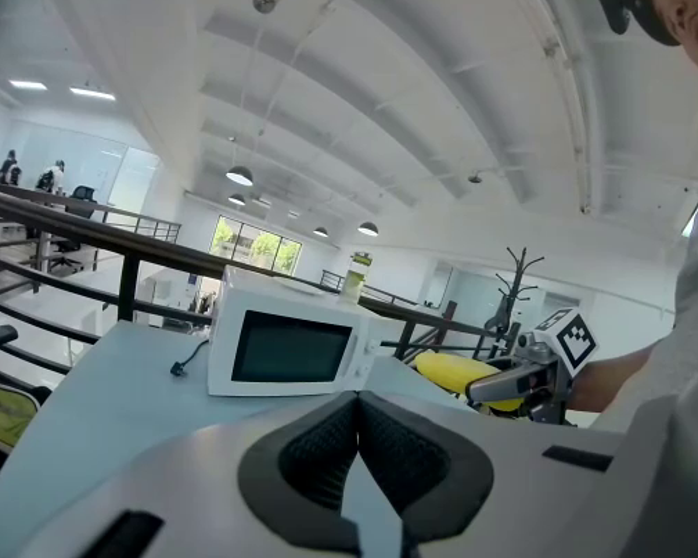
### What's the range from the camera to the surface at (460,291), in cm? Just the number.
497.0

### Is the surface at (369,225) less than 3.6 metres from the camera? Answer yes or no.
No.

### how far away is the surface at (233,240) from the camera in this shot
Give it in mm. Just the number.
6065

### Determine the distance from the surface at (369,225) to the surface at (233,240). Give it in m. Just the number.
4.219

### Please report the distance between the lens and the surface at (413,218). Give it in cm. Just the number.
535.6

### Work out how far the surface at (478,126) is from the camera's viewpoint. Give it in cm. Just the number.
215.4

